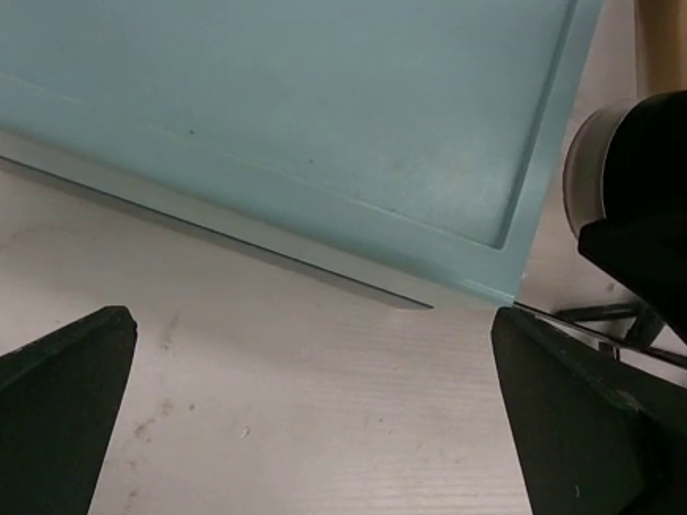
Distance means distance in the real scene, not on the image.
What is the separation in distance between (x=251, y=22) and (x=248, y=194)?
5.2 centimetres

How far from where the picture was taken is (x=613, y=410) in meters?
0.086

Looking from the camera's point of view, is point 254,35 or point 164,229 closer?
point 254,35

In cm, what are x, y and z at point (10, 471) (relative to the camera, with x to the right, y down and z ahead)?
(-5.1, 3.3, 9.3)

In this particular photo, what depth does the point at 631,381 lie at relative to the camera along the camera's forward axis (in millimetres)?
96

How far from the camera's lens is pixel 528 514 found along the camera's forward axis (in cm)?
33.8

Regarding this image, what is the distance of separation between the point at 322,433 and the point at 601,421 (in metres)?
0.254

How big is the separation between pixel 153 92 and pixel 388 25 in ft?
0.236

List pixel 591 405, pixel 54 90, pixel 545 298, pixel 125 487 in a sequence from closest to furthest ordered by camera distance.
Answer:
1. pixel 591 405
2. pixel 54 90
3. pixel 125 487
4. pixel 545 298

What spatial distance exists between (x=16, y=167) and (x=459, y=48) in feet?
0.756

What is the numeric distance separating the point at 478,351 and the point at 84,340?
0.258 meters

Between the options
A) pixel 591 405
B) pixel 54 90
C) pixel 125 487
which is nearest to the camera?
pixel 591 405

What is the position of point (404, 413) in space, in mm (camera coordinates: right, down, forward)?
(33, 85, 335)

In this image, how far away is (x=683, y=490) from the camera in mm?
69

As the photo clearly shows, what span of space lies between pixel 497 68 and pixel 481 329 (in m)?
0.187

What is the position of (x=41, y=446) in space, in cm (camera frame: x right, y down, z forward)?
(-5.0, 3.2, 10.3)

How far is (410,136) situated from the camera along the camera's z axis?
182mm

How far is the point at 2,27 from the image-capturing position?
17.2cm

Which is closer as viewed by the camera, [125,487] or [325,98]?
[325,98]

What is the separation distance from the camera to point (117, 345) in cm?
13.7

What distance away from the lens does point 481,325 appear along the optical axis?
1.129ft

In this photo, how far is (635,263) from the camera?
0.635ft

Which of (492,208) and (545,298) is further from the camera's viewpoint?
(545,298)
